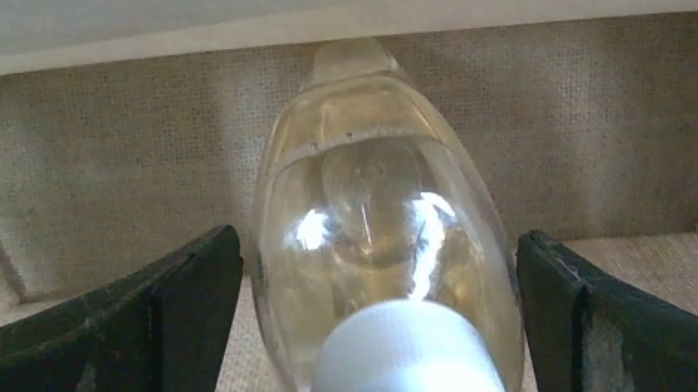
how far away is the translucent yellowish bottle seen at column 374, row 229 from the camera in this shot
A: 250 mm B: 120 mm
Answer: B
How far is the translucent yellowish bottle seen at column 374, row 229 displaced sideways from the gripper fingers?
Answer: Left: 2 mm
